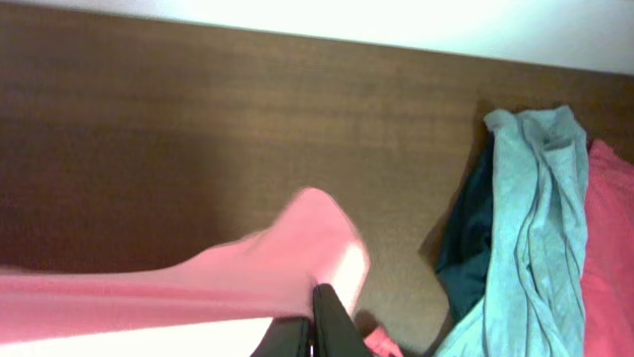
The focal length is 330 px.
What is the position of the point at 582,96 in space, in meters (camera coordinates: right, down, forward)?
(0.395, -0.122, 0.493)

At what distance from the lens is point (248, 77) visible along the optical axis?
1.385 feet

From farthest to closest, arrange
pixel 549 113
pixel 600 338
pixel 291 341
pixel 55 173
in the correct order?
pixel 549 113 → pixel 600 338 → pixel 55 173 → pixel 291 341

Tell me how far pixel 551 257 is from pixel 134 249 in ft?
1.61

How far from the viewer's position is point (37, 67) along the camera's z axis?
38.7cm

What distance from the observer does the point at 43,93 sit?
0.38 meters

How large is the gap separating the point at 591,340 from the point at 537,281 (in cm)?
9.1

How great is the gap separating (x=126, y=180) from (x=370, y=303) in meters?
0.32

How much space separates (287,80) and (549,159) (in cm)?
33.6

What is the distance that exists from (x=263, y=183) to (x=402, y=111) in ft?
0.69

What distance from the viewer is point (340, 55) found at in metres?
0.45

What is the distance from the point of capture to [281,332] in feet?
0.21

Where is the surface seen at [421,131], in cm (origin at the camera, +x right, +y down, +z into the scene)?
(13.9, -6.2, 44.2)

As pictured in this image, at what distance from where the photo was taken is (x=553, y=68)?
49.5cm

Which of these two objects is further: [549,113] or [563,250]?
[549,113]

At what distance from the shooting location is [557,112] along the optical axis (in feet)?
1.50

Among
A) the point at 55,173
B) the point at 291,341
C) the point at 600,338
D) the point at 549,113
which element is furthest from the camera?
the point at 549,113

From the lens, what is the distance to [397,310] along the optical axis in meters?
0.39

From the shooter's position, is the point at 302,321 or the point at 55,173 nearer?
the point at 302,321

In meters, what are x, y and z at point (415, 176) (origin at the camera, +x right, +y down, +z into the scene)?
(0.126, -0.003, 0.428)

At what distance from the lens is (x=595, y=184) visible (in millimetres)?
435

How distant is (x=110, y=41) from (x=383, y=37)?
13.88 inches

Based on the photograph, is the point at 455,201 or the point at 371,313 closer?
the point at 371,313
